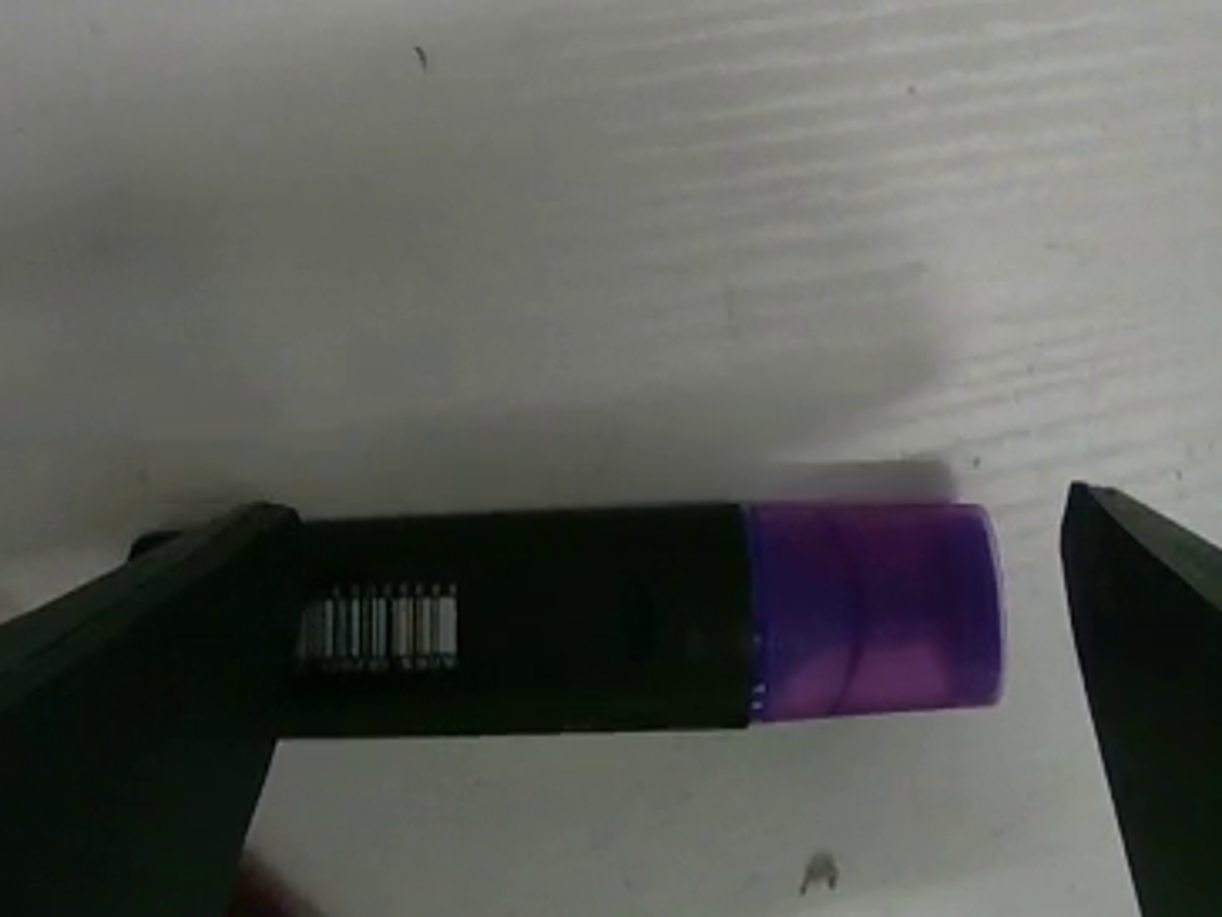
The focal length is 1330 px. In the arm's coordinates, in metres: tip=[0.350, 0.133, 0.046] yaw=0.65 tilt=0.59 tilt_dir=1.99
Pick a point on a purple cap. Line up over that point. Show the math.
Purple cap: pixel (877, 613)
Where the gripper would land: (663, 460)
Gap right in the image ≈ 0.024 m
Gap up in the image ≈ -0.016 m
Image right, in the arm's axes = (cos(yaw), sin(yaw)) = (cos(0.65), sin(0.65)) = (0.796, 0.605)
Image up, in the arm's axes = (-sin(yaw), cos(yaw)) = (-0.605, 0.796)
Move = gap right × image right + gap up × image up = 0.024 × (0.796, 0.605) + (-0.016) × (-0.605, 0.796) = (0.029, 0.002) m
Goal = tip + move = (0.350, 0.133) + (0.029, 0.002) = (0.379, 0.135) m
Length of the move = √(0.029² + 0.002²) = 0.029 m
Lined up to begin with (within 0.02 m)? 0.029 ≥ 0.02, so no
